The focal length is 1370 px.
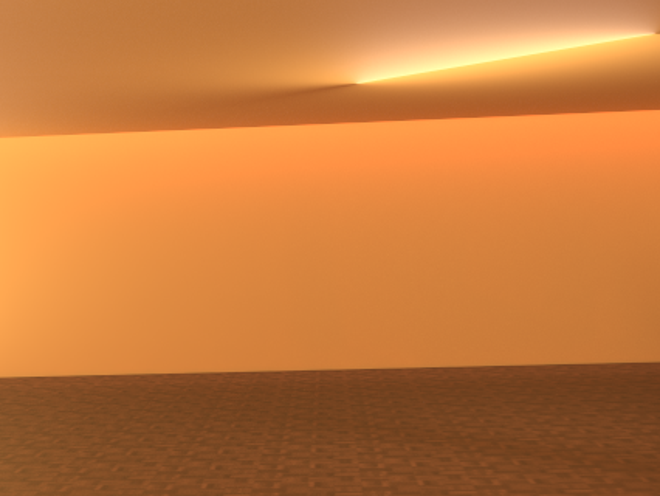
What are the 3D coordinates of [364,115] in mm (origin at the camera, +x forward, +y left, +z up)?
(8832, -217, 847)

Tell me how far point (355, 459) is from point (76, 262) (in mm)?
4392

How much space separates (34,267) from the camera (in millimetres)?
9831

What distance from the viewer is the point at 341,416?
7.37 metres

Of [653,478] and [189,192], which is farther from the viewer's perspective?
[189,192]

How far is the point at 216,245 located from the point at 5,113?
2516mm

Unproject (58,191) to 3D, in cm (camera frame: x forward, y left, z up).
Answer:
(982, 197, 41)

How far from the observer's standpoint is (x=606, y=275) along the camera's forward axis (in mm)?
9838

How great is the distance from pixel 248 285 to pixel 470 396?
227 cm

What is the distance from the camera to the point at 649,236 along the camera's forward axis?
984 cm

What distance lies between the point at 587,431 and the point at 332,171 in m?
3.67

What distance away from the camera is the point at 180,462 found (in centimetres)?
596

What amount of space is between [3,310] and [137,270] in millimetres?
1024

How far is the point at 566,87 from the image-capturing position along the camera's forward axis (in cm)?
758

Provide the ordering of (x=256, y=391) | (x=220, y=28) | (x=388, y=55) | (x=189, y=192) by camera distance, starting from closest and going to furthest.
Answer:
(x=220, y=28)
(x=388, y=55)
(x=256, y=391)
(x=189, y=192)

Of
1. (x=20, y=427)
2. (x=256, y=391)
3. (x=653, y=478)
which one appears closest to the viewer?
(x=653, y=478)

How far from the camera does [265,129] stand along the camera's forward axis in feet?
32.2

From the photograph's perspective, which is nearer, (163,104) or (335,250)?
(163,104)

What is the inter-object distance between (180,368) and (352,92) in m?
3.27

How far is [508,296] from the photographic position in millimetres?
9838

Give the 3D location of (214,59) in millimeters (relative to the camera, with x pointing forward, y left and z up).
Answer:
(5692, 480, 785)

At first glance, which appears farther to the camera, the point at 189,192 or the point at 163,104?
the point at 189,192

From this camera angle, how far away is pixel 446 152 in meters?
9.83
